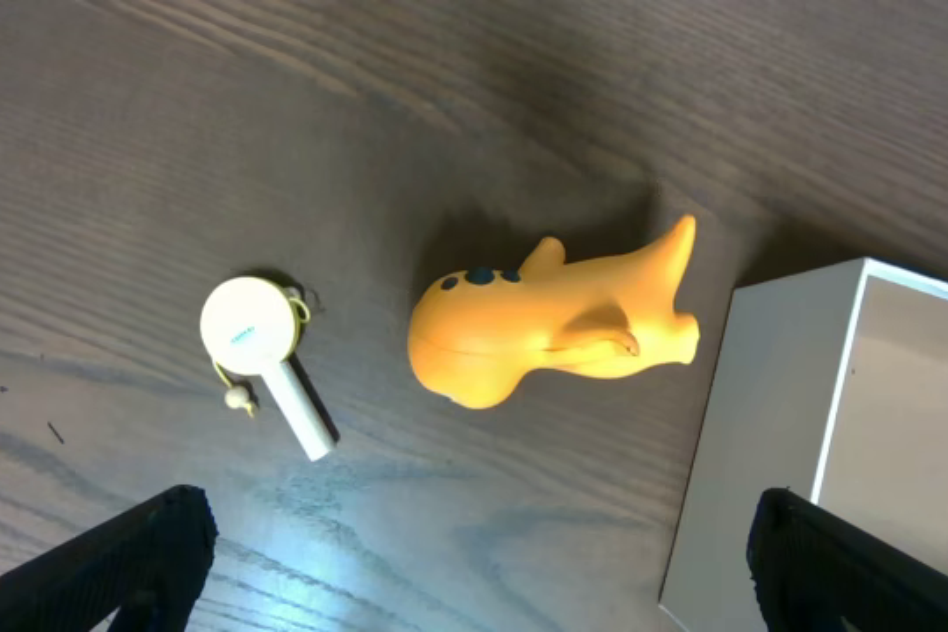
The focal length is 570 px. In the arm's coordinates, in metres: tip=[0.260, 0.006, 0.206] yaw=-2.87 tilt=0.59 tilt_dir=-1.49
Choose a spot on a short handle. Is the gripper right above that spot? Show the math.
Short handle: at (280, 376)
Going straight down, the gripper lands at: (418, 425)
Offset right in the image ≈ -0.072 m
Offset up in the image ≈ 0.024 m
Image right, in the arm's axes = (cos(yaw), sin(yaw)) = (cos(-2.87), sin(-2.87)) = (-0.963, -0.268)
Image up, in the arm's axes = (-sin(yaw), cos(yaw)) = (0.268, -0.963)
Move = offset right * image right + offset up * image up = -0.072 * (-0.963, -0.268) + 0.024 * (0.268, -0.963) = (0.076, -0.004) m
New position = tip + move = (0.260, 0.006) + (0.076, -0.004) = (0.336, 0.002) m
Distance to move = sqrt(0.076^2 + (-0.004)^2) = 0.076 m
Lined up (within 0.02 m)? 0.076 >= 0.02, so no
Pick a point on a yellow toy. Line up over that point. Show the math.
Yellow toy: at (580, 316)
Going straight down, the gripper lands at: (418, 425)
Offset right in the image ≈ 0.069 m
Offset up in the image ≈ 0.053 m
Image right, in the arm's axes = (cos(yaw), sin(yaw)) = (cos(-2.87), sin(-2.87)) = (-0.963, -0.268)
Image up, in the arm's axes = (-sin(yaw), cos(yaw)) = (0.268, -0.963)
Move = offset right * image right + offset up * image up = 0.069 * (-0.963, -0.268) + 0.053 * (0.268, -0.963) = (-0.052, -0.070) m
New position = tip + move = (0.260, 0.006) + (-0.052, -0.070) = (0.208, -0.064) m
Distance to move = sqrt((-0.052)^2 + (-0.070)^2) = 0.087 m
Lined up before the move (within 0.02 m)? 0.087 >= 0.02, so no
